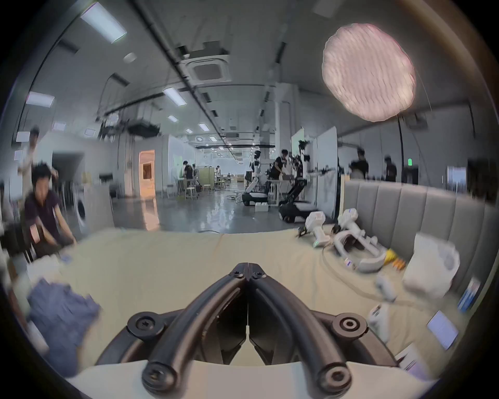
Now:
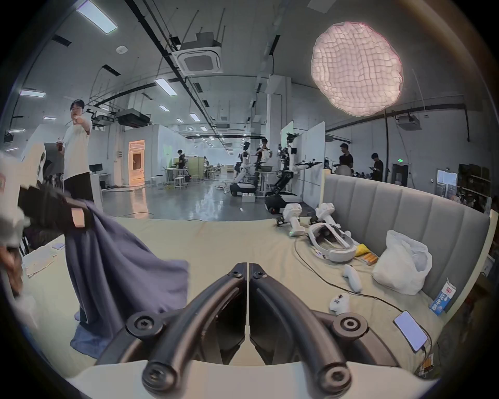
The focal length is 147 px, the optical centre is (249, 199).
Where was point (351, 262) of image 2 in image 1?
[382, 270]
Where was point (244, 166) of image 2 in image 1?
[255, 175]
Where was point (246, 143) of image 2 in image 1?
[257, 152]
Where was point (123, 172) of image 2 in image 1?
[133, 182]
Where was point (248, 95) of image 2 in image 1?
[256, 104]
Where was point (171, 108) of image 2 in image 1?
[180, 118]
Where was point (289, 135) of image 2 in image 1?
[301, 142]
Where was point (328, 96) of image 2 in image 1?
[342, 101]
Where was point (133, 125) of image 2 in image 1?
[143, 136]
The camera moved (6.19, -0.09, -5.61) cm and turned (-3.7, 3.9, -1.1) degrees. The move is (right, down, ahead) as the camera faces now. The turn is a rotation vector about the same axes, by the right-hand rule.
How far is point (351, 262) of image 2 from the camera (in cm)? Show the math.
Same point in image 1: (382, 270)
Lens distortion: too large to triangulate
Depth by eye ≈ 51.6 cm
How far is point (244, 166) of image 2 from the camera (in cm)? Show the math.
Same point in image 1: (255, 175)
Lens distortion: small
With the camera's turn undone = (255, 175) rotated by (3.7, -3.9, 1.1) degrees = (246, 165)
Shift in x = 246 − 244 = 2 px, too small to triangulate
Depth by eye ≈ 391.0 cm
